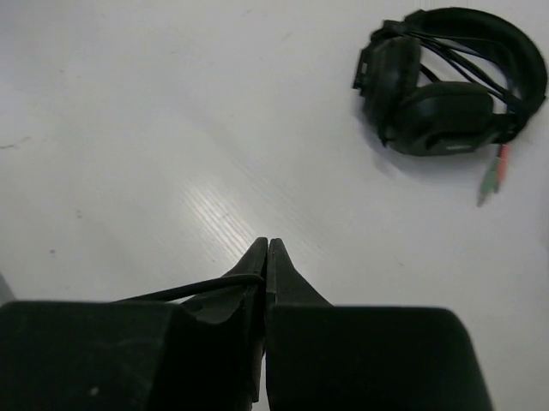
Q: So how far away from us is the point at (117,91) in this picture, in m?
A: ~0.372m
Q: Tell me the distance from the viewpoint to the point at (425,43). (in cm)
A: ~31.9cm
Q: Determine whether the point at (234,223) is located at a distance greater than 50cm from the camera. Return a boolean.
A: false
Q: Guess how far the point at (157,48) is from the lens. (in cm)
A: ~39.3cm
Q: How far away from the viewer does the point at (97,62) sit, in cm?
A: ~39.0cm
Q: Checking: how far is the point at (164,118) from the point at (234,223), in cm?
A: ~14.3cm
